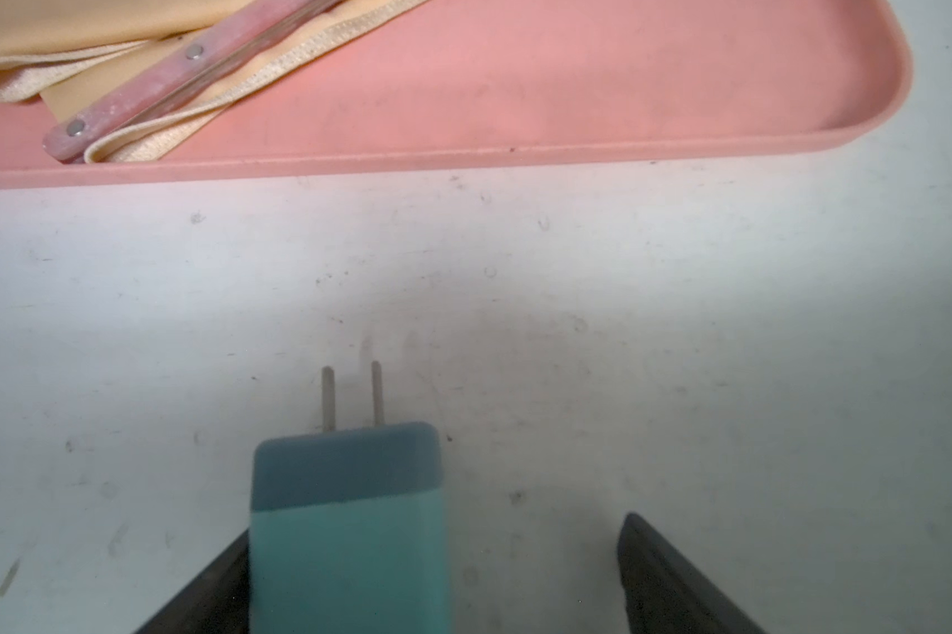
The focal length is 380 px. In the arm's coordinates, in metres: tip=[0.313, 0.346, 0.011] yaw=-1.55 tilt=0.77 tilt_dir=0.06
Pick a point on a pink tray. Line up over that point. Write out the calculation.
Pink tray: pixel (501, 78)
Where the gripper would land: (450, 531)
Gap right in the picture ≈ 0.019 m
Gap up in the picture ≈ 0.142 m
Picture right, in the arm's axes = (cos(yaw), sin(yaw)) = (cos(-1.55), sin(-1.55)) = (0.021, -1.000)
Picture up, in the arm's axes = (-sin(yaw), cos(yaw)) = (1.000, 0.021)
Move = gap right × picture right + gap up × picture up = 0.019 × (0.021, -1.000) + 0.142 × (1.000, 0.021) = (0.142, -0.016) m
Target = tip + move = (0.313, 0.346) + (0.142, -0.016) = (0.455, 0.330) m
Distance to move = √(0.142² + (-0.016)²) = 0.143 m
Lined up already (within 0.02 m)? 0.143 ≥ 0.02, so no
